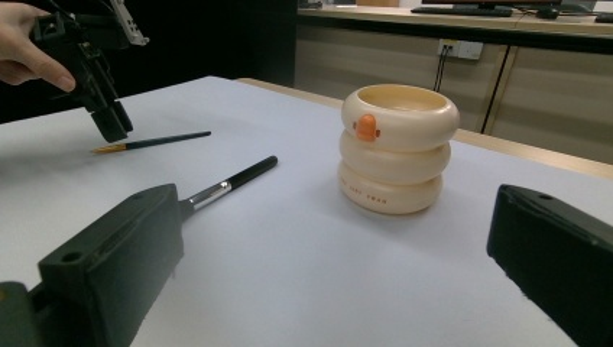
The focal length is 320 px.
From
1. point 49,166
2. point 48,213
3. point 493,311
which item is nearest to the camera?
point 493,311

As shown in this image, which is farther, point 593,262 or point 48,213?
point 48,213

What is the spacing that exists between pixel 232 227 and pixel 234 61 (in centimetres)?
105.2

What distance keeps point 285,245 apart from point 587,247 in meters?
0.212

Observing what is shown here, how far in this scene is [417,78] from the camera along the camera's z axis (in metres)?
1.461

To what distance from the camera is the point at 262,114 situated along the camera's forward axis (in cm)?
51.1

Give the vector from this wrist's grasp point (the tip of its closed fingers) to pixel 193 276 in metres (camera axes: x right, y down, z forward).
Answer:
(-0.091, 0.070, 0.116)

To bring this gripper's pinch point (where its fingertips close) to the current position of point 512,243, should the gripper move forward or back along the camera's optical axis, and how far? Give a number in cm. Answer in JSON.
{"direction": "back", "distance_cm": 3.0}

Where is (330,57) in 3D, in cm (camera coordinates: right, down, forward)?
(13.1, -61.7, 167.7)

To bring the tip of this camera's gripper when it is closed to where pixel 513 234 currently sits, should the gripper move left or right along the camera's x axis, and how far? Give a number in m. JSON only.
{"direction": "right", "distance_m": 0.046}

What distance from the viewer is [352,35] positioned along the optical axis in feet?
5.116

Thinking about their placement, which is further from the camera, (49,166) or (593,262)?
(49,166)

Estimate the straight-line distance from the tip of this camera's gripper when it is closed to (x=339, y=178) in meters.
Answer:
0.203

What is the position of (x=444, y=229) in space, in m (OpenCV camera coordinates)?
(0.122, 0.050, 0.275)

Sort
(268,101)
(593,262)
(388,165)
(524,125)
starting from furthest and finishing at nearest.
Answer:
(524,125), (268,101), (388,165), (593,262)

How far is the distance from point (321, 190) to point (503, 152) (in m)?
0.295

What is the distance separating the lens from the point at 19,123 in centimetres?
47.6

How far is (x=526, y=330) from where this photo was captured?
192 mm

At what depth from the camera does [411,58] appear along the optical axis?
1.439 m

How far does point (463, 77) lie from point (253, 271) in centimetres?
142.1

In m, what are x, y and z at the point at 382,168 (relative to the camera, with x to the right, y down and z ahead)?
(0.064, -0.003, 0.263)

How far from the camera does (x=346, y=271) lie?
9.18 inches

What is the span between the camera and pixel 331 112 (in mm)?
525

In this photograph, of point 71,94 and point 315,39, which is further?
point 315,39

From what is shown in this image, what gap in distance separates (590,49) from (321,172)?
939 millimetres

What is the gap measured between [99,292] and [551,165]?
0.510 m

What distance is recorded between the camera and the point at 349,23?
46.97 inches
